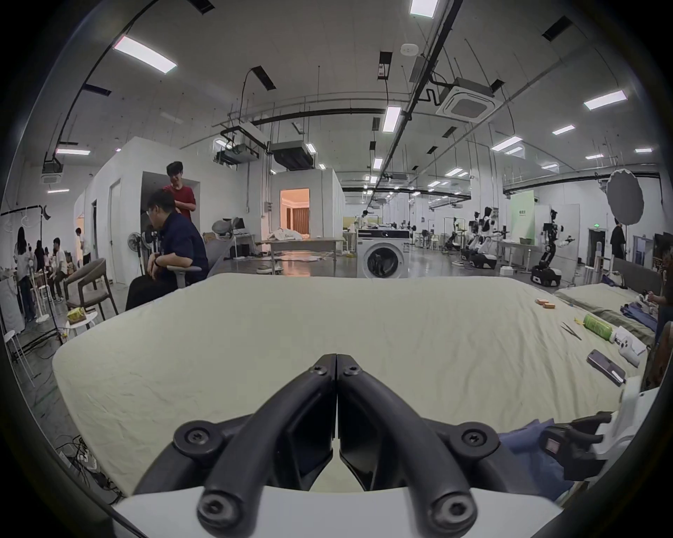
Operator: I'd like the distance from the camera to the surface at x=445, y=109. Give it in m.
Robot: 2.60m.
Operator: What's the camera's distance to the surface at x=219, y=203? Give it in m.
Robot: 5.25m.
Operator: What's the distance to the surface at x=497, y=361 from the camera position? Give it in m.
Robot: 0.33m.
